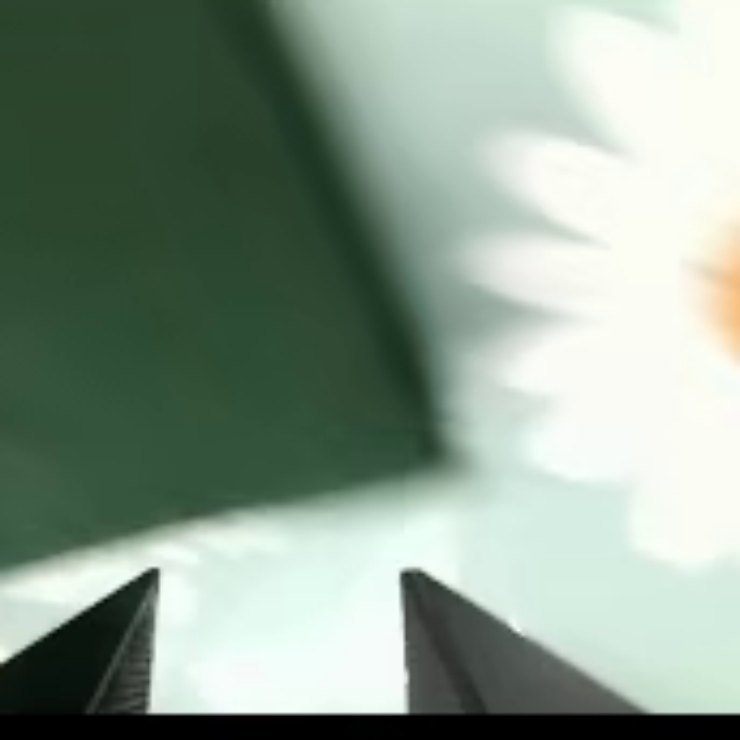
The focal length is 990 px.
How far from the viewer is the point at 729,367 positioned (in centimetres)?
17.5

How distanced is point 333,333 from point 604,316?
2.18 inches

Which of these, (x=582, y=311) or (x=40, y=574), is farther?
(x=40, y=574)

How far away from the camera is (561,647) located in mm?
222

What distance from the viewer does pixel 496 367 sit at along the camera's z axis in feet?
0.635

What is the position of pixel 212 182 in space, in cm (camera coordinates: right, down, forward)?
(-3.2, -3.8, 20.2)

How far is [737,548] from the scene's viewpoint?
191 mm

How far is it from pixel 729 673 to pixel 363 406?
0.092m

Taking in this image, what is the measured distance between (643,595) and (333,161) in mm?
107

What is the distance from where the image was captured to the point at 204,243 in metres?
0.209

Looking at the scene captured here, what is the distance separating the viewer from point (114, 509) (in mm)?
261

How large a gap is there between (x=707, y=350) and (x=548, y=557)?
5.9 centimetres

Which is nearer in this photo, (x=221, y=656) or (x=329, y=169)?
(x=329, y=169)

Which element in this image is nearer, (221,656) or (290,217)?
(290,217)

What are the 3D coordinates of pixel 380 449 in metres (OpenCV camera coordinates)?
(0.002, 0.017, 0.215)

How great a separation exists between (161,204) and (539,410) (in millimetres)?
89

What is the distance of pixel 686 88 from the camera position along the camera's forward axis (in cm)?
16.1

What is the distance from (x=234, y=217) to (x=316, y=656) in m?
0.120

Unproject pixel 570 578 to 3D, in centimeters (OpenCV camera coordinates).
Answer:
(4.2, 4.4, 21.1)

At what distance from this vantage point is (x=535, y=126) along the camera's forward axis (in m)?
0.172

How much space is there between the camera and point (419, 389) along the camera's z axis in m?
0.203
